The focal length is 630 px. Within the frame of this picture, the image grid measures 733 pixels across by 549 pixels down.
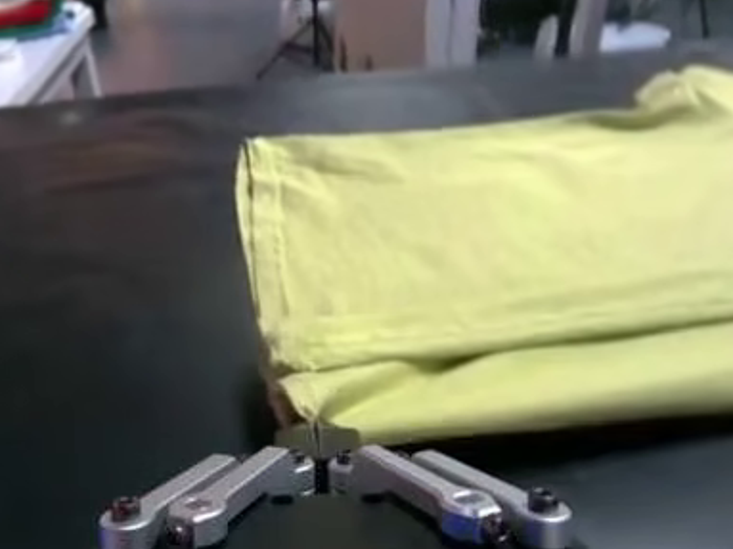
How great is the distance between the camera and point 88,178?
476 mm

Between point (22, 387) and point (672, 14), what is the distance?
3957 mm

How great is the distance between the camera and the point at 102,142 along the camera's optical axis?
53.8 cm

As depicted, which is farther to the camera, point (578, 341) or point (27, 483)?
point (578, 341)

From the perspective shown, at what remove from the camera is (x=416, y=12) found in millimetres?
1321

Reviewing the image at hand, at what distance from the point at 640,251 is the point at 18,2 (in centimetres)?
91.8

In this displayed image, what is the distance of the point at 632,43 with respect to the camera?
110.88 inches

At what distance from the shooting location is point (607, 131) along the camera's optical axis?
0.520 m

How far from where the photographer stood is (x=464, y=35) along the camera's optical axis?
1.316 metres

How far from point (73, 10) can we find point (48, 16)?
0.486 ft

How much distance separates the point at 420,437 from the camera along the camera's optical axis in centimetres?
26.0

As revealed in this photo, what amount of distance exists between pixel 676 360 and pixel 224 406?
8.00 inches

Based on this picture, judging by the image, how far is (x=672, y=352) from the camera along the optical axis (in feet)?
0.982

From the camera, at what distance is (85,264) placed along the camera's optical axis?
375mm

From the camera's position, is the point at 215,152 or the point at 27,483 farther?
the point at 215,152

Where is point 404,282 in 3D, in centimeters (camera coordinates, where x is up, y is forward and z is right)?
(-0.4, 34.2, 1.9)

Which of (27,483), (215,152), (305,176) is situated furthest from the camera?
(215,152)

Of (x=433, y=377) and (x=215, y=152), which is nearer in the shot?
(x=433, y=377)

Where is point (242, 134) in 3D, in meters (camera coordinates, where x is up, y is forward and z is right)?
(0.122, 0.543, -0.110)

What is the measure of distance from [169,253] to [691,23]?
4074 millimetres

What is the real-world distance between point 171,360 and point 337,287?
96 mm

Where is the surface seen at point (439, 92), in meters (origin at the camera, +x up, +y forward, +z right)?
(0.173, 0.618, 0.067)

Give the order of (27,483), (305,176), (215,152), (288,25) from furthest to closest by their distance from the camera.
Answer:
(288,25) > (215,152) > (305,176) > (27,483)
